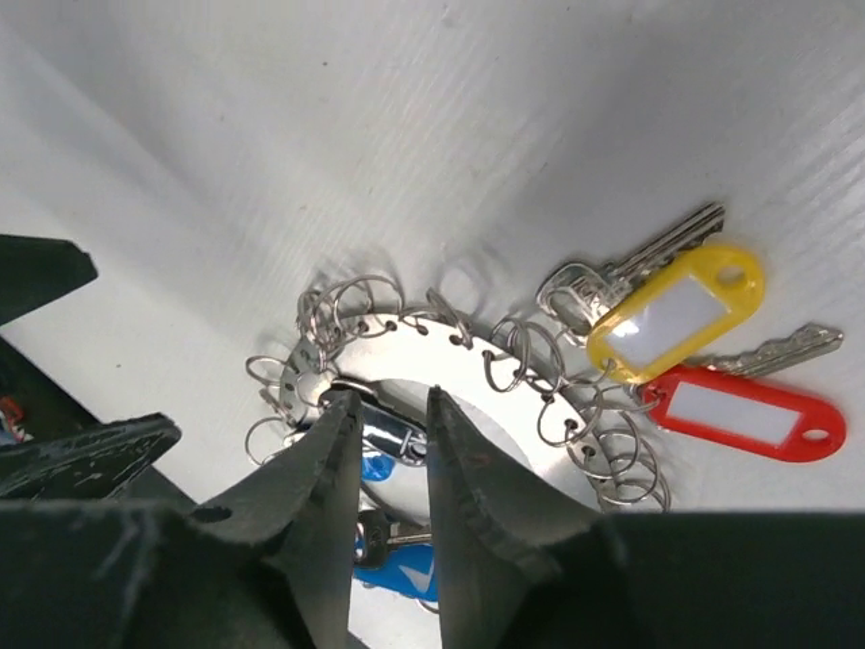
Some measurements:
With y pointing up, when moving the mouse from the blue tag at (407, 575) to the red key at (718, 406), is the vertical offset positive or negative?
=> positive
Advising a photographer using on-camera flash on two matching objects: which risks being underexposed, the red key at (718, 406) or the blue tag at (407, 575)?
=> the blue tag
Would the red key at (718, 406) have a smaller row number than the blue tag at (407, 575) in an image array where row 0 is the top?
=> yes
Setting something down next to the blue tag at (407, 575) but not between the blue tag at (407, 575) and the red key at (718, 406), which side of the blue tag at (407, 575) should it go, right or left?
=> left
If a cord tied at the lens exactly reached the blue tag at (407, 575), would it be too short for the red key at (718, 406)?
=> no
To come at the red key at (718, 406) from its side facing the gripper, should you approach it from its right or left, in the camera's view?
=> left
